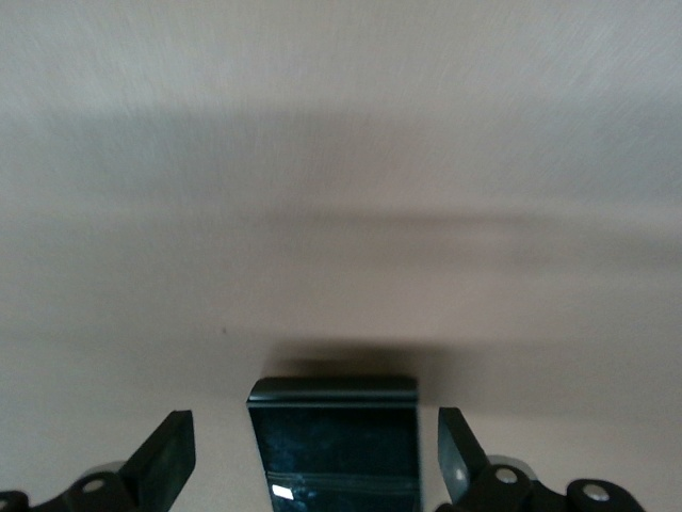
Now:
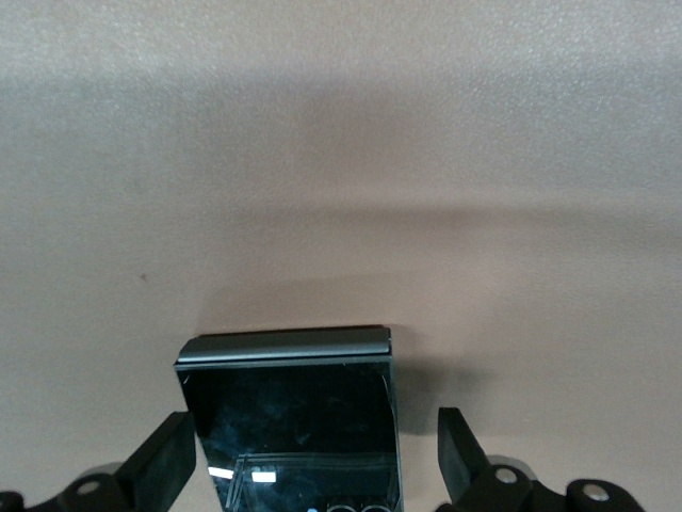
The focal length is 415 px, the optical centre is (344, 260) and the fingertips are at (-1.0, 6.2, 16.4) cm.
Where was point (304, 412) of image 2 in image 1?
[346, 443]
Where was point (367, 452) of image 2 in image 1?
[396, 478]
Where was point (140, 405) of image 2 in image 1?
[213, 429]
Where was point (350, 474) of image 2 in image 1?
[381, 497]
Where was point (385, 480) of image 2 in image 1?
[409, 504]
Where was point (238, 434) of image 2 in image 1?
[293, 460]
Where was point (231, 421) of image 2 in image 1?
[288, 449]
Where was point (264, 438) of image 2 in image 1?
[314, 464]
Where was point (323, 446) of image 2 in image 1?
[361, 471]
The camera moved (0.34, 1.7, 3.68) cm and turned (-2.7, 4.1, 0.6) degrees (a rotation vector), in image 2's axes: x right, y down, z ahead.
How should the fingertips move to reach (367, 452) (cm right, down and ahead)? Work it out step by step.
In image 1: (396, 478)
Lens distortion: small
Corrected for the turn = (396, 478) rotated by (2.7, -4.1, -0.6) degrees = (367, 452)
Disparity in x = 367 - 367 = 0 px, too small to triangulate
Depth ≈ 14.6 cm
Right of the camera = (x - centre x) * depth / focal length = (367 - 344) * 14.6 / 415 = 0.8 cm
Down from the camera = (y - centre y) * depth / focal length = (452 - 260) * 14.6 / 415 = 6.8 cm
From the fingertips = (right, down, depth) - fingertips = (0.8, 6.8, 14.6) - (-1.0, 6.2, 16.4) = (1.8, 0.6, -1.8) cm
Would the fingertips close on that exact spot? yes
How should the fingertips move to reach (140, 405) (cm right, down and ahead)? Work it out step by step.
In image 1: (213, 429)
Lens distortion: small
Corrected for the turn = (213, 429) rotated by (2.7, -4.1, -0.6) degrees = (184, 412)
Disparity in x = 184 - 140 = 44 px
Pixels from centre = 184 - 344 = -160 px
Depth = (focal length * move right - pixels from centre * move ahead) / disparity = (415 * 0.34 - (-160) * 3.68) / 44 = (141.1 - (-588.8)) / 44 = 729.9 / 44 = 16.6 cm
Right of the camera ≈ -8.3 cm
Down from the camera ≈ 5.9 cm
From the fingertips = (right, down, depth) - fingertips = (-8.3, 5.9, 16.6) - (-1.0, 6.2, 16.4) = (-7.3, -0.3, 0.2) cm
Would the fingertips close on that exact spot? no
